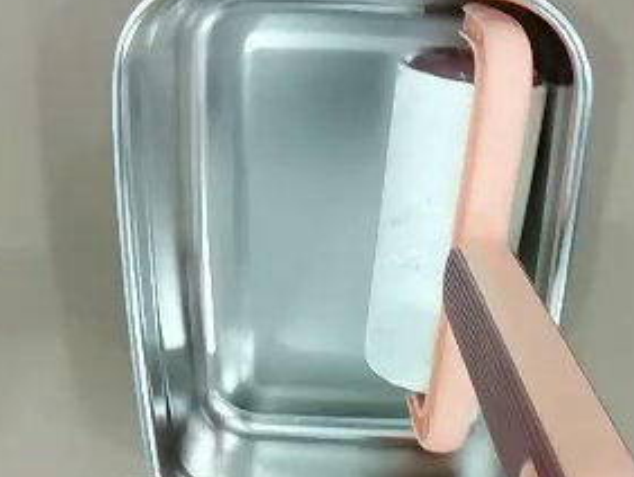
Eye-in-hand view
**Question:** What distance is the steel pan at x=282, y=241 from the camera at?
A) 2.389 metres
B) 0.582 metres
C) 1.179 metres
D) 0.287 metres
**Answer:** D) 0.287 metres

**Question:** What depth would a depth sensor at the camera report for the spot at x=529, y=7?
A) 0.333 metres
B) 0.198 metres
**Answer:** B) 0.198 metres

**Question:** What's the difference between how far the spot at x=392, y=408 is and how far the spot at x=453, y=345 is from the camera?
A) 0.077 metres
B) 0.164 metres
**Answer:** A) 0.077 metres

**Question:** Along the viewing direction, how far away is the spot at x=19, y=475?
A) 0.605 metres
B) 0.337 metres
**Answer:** B) 0.337 metres

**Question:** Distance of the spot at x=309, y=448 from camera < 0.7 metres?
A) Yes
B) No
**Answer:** A) Yes

